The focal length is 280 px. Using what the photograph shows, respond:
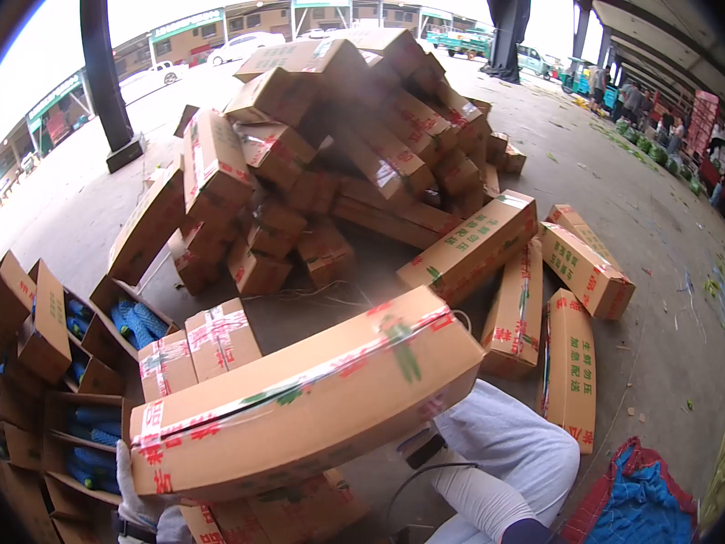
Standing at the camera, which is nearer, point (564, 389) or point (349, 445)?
point (349, 445)

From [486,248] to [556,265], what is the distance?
0.362 meters

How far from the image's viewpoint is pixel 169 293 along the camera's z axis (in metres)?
0.900

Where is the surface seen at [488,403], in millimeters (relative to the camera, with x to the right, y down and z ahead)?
(273, 284, 510)

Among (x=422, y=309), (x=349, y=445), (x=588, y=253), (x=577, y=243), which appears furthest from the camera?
(x=577, y=243)

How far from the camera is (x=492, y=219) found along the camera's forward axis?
79.8 cm

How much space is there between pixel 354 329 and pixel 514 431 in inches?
15.41

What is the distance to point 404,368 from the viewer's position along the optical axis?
0.997ft

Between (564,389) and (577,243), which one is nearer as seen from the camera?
(564,389)

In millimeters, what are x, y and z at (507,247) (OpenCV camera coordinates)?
(461, -81, 798)

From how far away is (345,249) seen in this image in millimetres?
875

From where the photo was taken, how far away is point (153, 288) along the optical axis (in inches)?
35.66

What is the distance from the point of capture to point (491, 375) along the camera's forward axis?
701 millimetres

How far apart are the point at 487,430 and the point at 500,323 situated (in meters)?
0.329

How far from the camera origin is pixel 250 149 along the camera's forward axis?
740mm

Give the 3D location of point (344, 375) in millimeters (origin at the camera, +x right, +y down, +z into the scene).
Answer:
(-21, 117, 300)

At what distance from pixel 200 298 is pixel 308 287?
1.369 feet

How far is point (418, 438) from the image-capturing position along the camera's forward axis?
0.374 meters

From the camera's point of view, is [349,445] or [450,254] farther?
[450,254]

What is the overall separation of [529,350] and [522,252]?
1.216ft

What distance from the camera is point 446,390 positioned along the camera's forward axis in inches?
12.24

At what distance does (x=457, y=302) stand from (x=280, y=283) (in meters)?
0.555

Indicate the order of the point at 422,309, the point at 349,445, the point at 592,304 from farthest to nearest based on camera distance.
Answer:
the point at 592,304 → the point at 422,309 → the point at 349,445
